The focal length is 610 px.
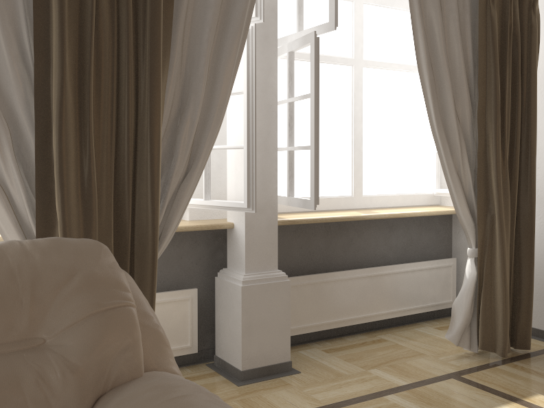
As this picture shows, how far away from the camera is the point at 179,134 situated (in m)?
2.54

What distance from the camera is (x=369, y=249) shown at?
4086mm

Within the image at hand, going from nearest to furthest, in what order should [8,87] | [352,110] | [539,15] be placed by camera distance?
[8,87] → [539,15] → [352,110]

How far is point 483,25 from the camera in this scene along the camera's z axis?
3.41 m

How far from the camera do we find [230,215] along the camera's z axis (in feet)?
10.8

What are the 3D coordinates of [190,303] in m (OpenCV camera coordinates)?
(-0.44, 0.53, 3.29)

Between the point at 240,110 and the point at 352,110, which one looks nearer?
the point at 240,110

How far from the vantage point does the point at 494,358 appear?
3537 millimetres

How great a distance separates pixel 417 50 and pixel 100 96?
1768mm

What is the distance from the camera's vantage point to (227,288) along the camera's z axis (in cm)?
325

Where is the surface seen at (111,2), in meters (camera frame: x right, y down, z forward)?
(-0.62, -0.78, 2.33)

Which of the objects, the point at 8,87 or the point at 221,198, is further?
the point at 221,198

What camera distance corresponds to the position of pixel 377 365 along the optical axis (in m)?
3.41

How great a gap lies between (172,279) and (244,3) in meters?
1.53

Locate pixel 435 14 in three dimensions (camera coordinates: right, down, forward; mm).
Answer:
(890, -1032, 3279)

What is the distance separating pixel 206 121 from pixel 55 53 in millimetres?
711

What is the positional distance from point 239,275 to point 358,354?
3.09ft

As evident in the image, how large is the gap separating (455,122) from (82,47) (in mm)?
2070

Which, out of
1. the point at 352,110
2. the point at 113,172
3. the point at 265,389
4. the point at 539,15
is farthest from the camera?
the point at 352,110

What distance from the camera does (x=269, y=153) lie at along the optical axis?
3.21 m

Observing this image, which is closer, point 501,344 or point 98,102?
point 98,102

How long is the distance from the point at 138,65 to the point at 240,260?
1.23m

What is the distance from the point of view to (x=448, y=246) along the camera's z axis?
177 inches
